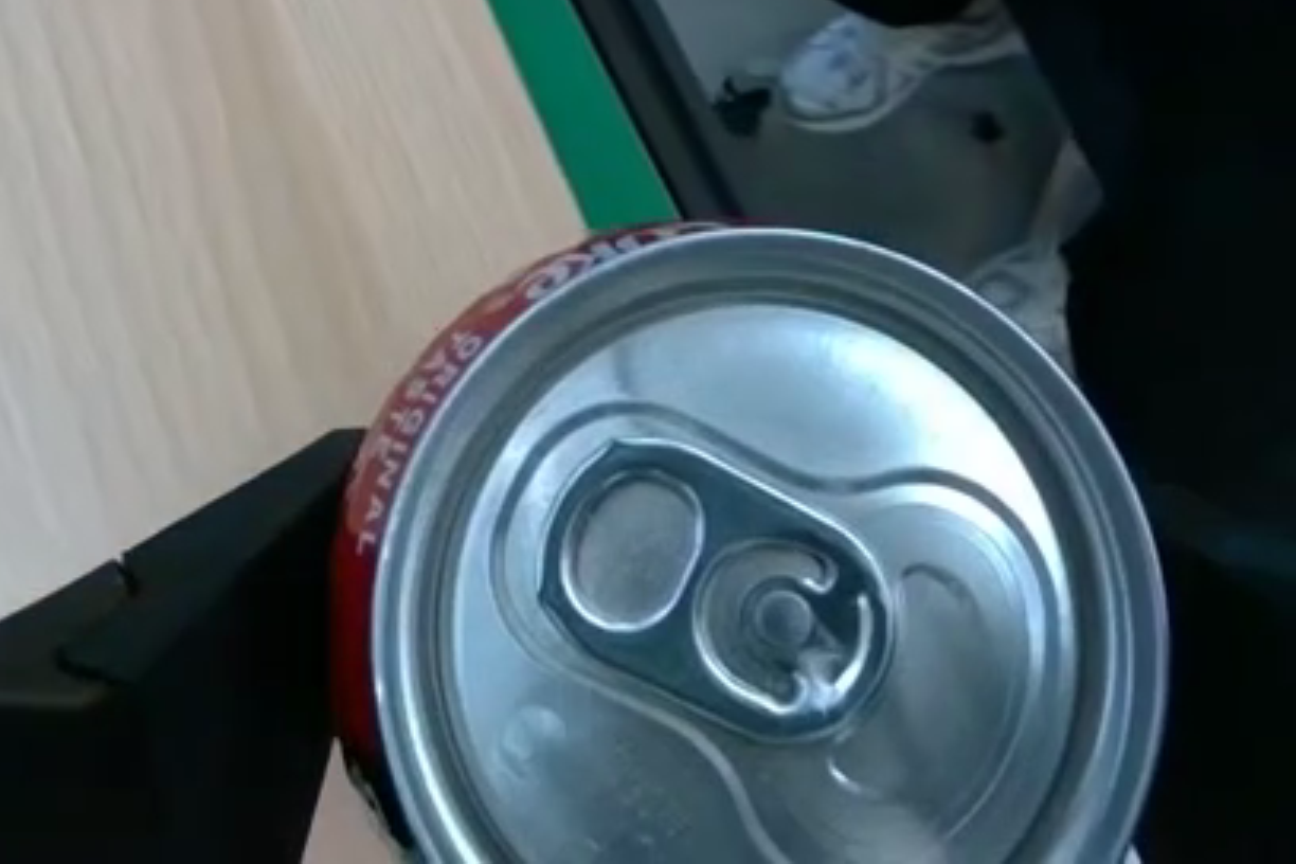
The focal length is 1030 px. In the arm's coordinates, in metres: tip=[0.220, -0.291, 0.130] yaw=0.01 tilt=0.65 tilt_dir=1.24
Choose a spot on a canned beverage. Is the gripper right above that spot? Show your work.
Canned beverage: at (751, 563)
Where the gripper would land: (695, 483)
Error right in the image: about -0.005 m, after correcting for the viewing angle (in raw pixels, the point is right of the landing spot)
Error up in the image: about -0.009 m
Image right, in the arm's axes = (cos(yaw), sin(yaw)) = (cos(0.01), sin(0.01)) = (1.000, 0.010)
Image up, in the arm's axes = (-sin(yaw), cos(yaw)) = (-0.010, 1.000)
Move = error right * image right + error up * image up = -0.005 * (1.000, 0.010) + (-0.009) * (-0.010, 1.000) = (-0.005, -0.009) m
Goal = tip + move = (0.220, -0.291) + (-0.005, -0.009) = (0.215, -0.300) m
Length of the move = sqrt((-0.005)^2 + (-0.009)^2) = 0.010 m
Lined up (within 0.02 m)? 0.010 < 0.02, so yes
